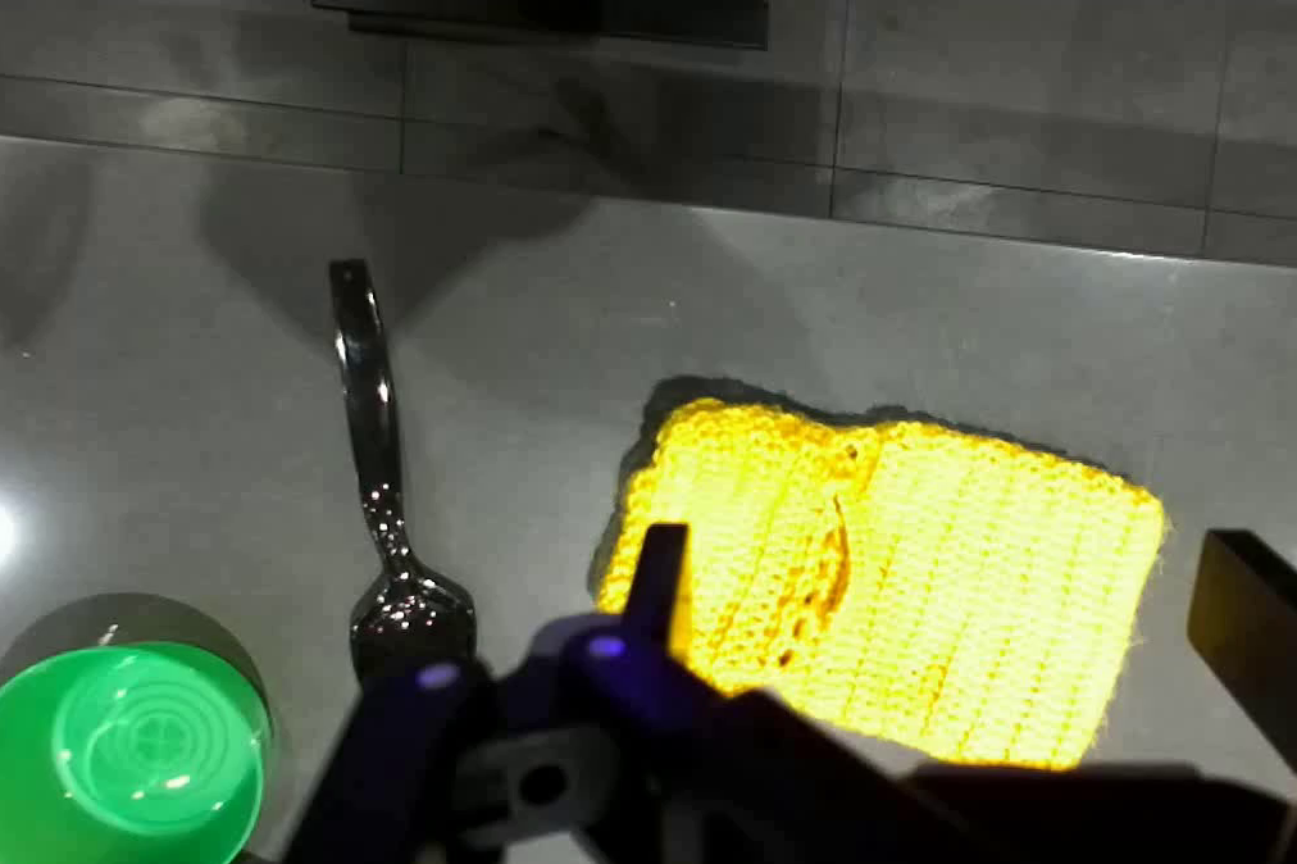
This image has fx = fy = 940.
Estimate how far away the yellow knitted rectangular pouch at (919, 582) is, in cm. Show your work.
True span ≈ 27.4 cm
Opposite edges: (626, 493), (1126, 645)
Span in the image = √((1126 − 626)² + (645 − 493)²) = 523 px
Distance from the camera = focal length × true span / span in the image = 940 × 27.4 / 523 = 49.2 cm
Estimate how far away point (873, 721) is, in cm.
47.7
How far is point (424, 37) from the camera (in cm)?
125.3
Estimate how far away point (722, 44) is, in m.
1.30
